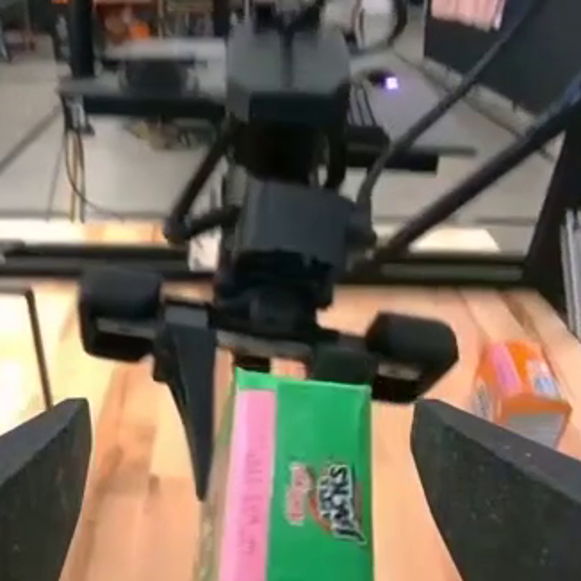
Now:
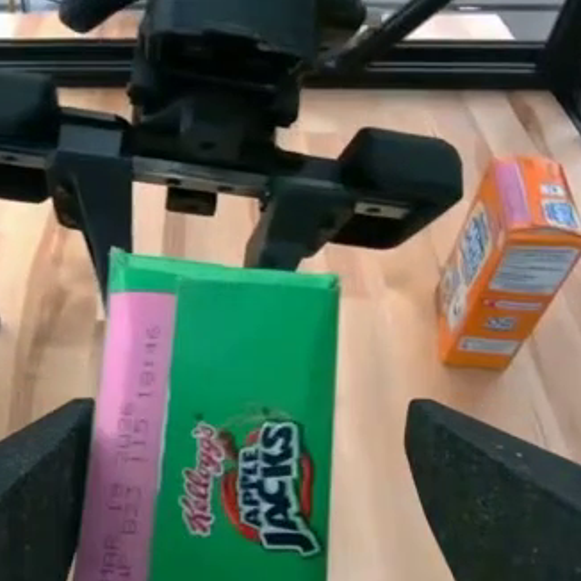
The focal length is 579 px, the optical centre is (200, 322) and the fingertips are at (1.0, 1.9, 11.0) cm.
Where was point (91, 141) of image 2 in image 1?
[187, 318]
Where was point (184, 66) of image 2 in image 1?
[255, 271]
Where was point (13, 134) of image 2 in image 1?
[135, 313]
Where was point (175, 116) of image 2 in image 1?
[246, 302]
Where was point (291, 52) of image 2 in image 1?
[328, 262]
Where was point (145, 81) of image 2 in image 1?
[227, 279]
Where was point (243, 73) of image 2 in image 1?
[295, 276]
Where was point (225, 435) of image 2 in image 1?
[308, 470]
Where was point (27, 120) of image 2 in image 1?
[146, 304]
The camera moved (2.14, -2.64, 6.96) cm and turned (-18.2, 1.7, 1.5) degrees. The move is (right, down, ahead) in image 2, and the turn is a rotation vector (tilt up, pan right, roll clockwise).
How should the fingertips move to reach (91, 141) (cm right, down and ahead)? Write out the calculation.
In image 1: (187, 318)
Lens distortion: small
Corrected for the turn = (187, 318) rotated by (18.2, -1.7, -1.5) degrees = (166, 128)
Shift in x = 166 - 91 = 75 px
Pixels from centre = 166 - 200 = -34 px
Depth = (focal length · move right - pixels from centre · move ahead) / shift = (579 · 2.14 - (-34) · 6.96) / 75 = (1239.06 - (-236.64)) / 75 = 1475.7 / 75 = 19.7 cm
Right of the camera = (x - centre x) · depth / focal length = (91 - 200) · 19.7 / 579 = -3.7 cm
Down from the camera = (y - centre y) · depth / focal length = (141 - 322) · 19.7 / 579 = -6.2 cm
From the fingertips = (right, down, depth) - fingertips = (-3.7, -6.2, 19.7) - (1.0, 1.9, 11.0) = (-4.7, -8.1, 8.7) cm
Would the fingertips close on that exact spot? no
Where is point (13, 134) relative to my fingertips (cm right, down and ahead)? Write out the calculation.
In image 1: (135, 313)
Lens distortion: small
Corrected for the turn = (135, 313) rotated by (18.2, -1.7, -1.5) degrees = (110, 123)
Shift in x = 110 - 13 = 97 px
Pixels from centre = 110 - 200 = -90 px
Depth = (focal length · move right - pixels from centre · move ahead) / shift = (579 · 2.14 - (-90) · 6.96) / 97 = (1239.06 - (-626.4)) / 97 = 1865.46 / 97 = 19.2 cm
Right of the camera = (x - centre x) · depth / focal length = (13 - 200) · 19.2 / 579 = -6.2 cm
Down from the camera = (y - centre y) · depth / focal length = (134 - 322) · 19.2 / 579 = -6.2 cm
From the fingertips = (right, down, depth) - fingertips = (-6.2, -6.2, 19.2) - (1.0, 1.9, 11.0) = (-7.2, -8.1, 8.2) cm
Would the fingertips close on that exact spot? no
